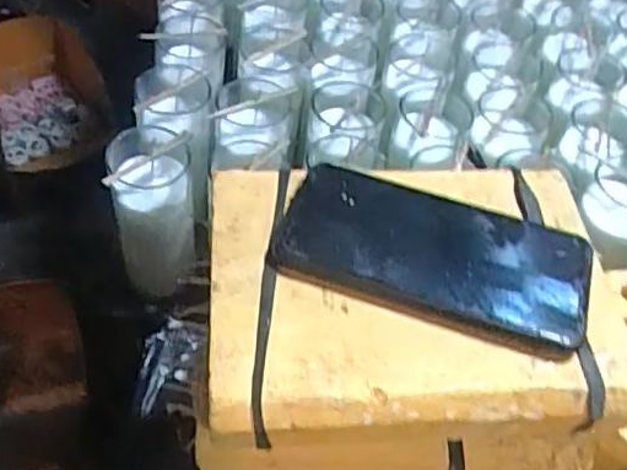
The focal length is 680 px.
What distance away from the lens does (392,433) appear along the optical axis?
32.9 centimetres

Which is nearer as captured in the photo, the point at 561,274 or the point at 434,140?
the point at 561,274

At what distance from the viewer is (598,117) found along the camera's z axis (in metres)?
0.728

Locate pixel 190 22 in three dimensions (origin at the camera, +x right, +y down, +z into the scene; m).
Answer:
(-0.128, -0.221, 0.707)

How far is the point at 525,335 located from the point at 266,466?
0.150 meters

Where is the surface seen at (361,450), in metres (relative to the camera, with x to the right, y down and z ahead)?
(0.024, 0.108, 0.341)

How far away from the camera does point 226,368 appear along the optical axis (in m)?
0.317

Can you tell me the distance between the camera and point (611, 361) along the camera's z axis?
0.340m

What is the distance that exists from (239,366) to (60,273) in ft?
4.583

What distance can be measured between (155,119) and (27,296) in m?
0.849

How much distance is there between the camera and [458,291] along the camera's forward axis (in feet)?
1.143

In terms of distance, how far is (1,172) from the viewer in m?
1.500

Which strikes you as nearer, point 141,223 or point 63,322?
point 141,223

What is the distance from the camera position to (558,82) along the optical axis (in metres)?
0.775

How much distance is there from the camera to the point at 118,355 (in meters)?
1.682

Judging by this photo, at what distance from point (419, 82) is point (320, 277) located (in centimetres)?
42.4

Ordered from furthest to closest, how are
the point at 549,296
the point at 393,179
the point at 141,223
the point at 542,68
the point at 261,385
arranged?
the point at 542,68 → the point at 141,223 → the point at 393,179 → the point at 549,296 → the point at 261,385

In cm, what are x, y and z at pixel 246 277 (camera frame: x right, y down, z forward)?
(-3.5, 2.2, 35.0)

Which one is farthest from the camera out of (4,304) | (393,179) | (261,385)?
(4,304)

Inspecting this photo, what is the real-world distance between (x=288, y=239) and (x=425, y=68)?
0.452 metres

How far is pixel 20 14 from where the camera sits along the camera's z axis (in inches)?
66.26

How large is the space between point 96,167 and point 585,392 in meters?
1.310
